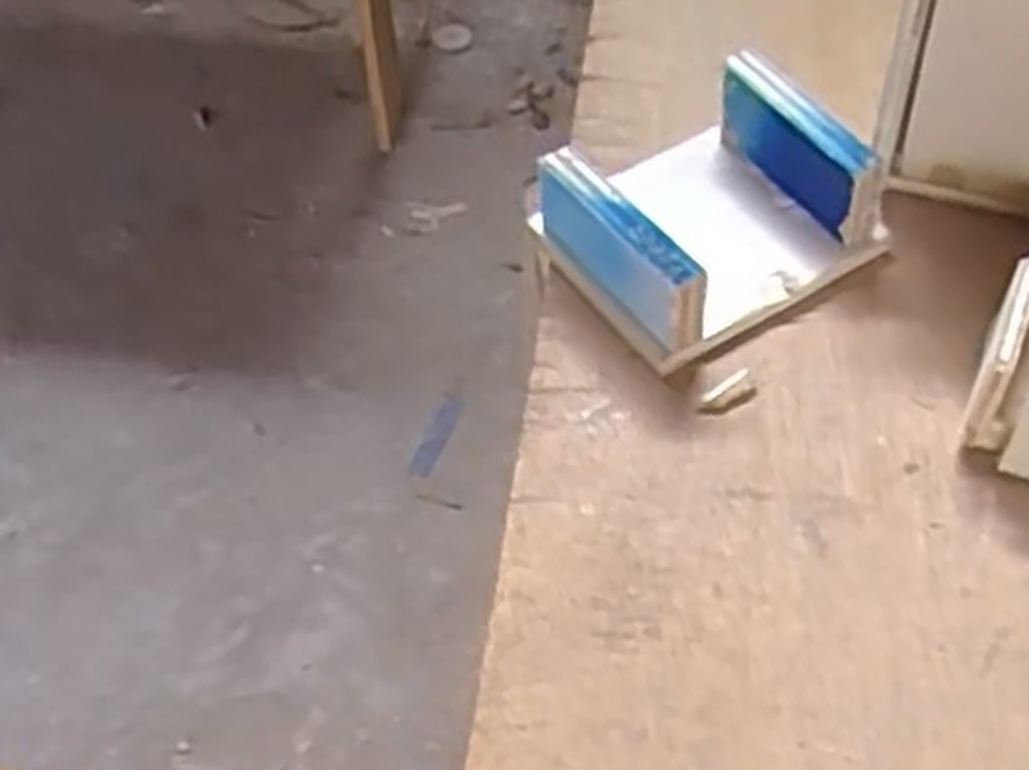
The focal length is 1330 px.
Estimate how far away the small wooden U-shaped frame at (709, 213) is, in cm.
54.1
